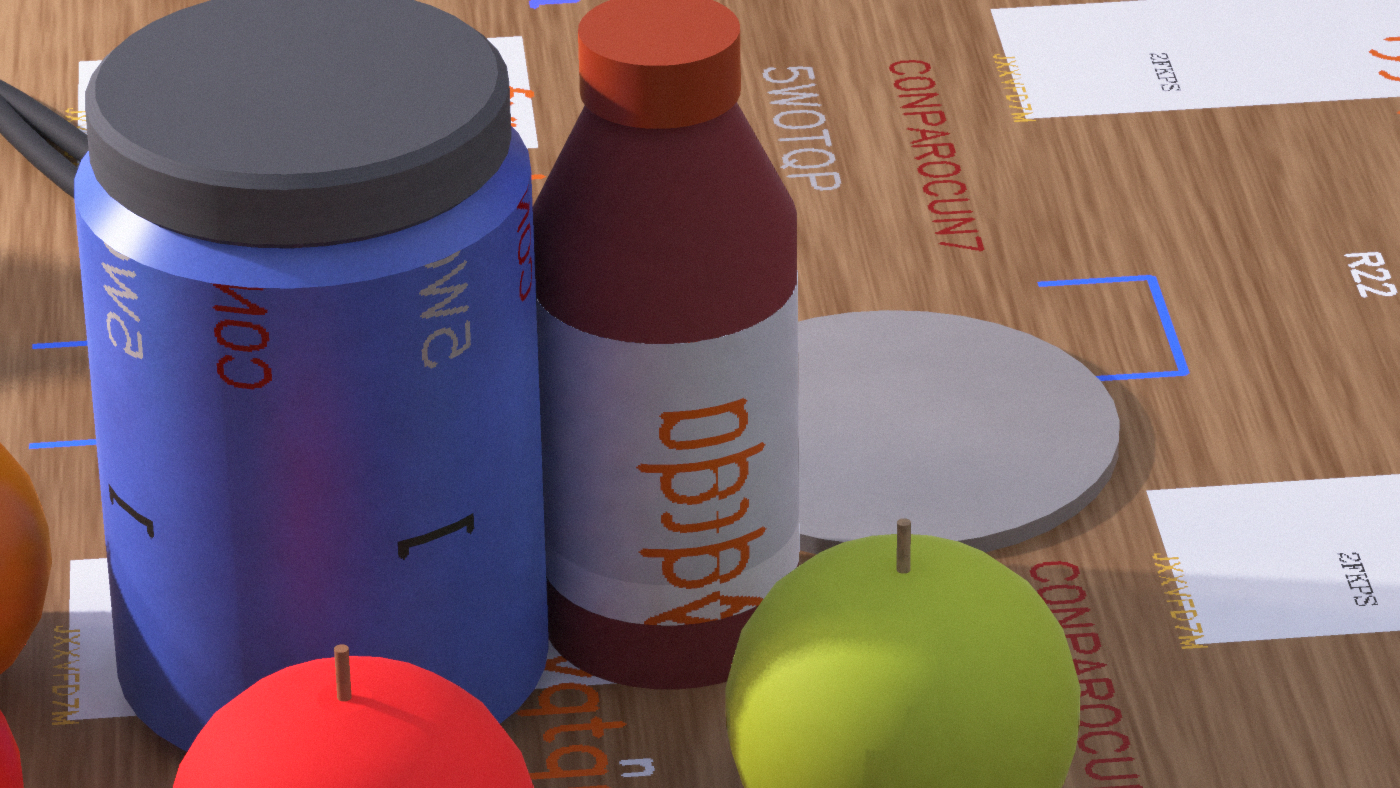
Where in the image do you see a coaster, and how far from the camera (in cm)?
[944,430], 105.3 cm

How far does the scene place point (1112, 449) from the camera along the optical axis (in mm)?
1046

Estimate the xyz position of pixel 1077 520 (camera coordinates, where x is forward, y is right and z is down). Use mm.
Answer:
(1031, 77, 26)

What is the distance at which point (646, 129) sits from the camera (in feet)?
3.06

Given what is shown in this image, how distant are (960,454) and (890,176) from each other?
12.7cm

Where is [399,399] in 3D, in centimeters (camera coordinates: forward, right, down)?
(91.0, -5.4, 0.1)

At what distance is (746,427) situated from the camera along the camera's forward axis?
0.96 metres

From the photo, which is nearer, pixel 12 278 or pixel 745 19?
pixel 12 278

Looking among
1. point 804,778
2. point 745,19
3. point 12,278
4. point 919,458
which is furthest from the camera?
point 745,19

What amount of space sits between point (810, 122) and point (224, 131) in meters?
0.30

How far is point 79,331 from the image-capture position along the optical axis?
1102mm

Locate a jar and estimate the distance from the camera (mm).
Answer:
[312,352], 900 mm

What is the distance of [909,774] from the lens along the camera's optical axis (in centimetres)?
89.2

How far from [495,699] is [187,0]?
33.2 centimetres

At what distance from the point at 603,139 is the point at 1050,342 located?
7.31 inches

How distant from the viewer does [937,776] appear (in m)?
0.89

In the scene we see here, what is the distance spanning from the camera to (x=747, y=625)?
0.92m

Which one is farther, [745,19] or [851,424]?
[745,19]

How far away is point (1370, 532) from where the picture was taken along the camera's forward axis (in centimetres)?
102.5
